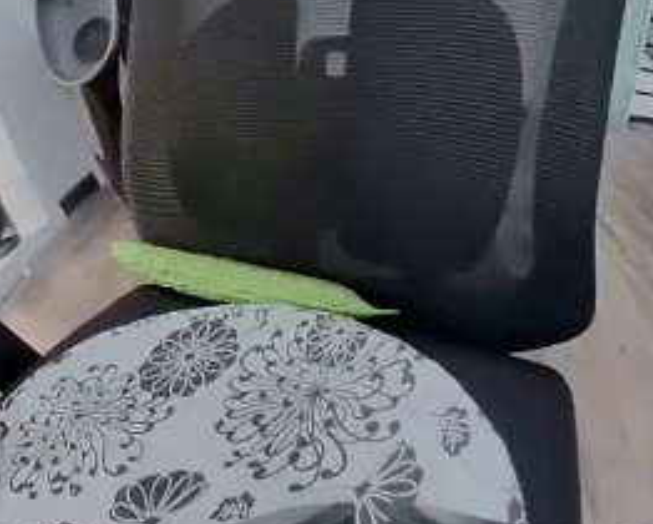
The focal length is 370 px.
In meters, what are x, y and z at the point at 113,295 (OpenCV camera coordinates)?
(-0.709, 0.096, 1.176)

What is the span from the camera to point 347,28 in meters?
0.279

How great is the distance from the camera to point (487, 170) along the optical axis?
0.856 ft

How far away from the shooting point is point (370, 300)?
1.178 feet

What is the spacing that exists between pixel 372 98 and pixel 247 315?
0.217 m

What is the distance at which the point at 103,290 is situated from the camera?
3.976ft

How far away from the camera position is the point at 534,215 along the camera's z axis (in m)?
0.253

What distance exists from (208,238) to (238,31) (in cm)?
20.2

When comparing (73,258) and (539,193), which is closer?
(539,193)

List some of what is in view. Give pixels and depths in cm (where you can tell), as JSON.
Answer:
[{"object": "mesh backrest", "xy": [395, 28]}, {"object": "cushion", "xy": [220, 407], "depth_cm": 26.2}]

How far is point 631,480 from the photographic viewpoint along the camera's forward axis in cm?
51.3

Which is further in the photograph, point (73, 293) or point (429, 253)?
point (73, 293)

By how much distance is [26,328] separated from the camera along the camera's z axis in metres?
1.123

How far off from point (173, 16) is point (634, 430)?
3.343 ft

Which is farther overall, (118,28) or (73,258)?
(73,258)

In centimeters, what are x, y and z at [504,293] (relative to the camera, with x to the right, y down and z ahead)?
(14.6, 2.3, 28.8)

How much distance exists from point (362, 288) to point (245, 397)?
0.494ft

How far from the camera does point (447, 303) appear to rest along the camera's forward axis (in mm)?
318
